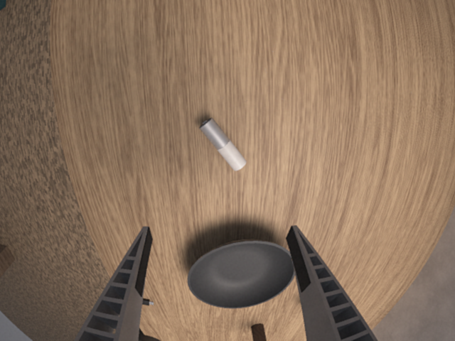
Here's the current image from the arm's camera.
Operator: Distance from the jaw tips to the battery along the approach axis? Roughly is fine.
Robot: 83 millimeters
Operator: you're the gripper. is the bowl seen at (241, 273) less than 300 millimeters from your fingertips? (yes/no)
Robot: yes
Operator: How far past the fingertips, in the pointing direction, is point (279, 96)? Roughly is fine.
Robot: 106 millimeters
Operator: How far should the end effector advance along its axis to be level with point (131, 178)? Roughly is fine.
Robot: 89 millimeters
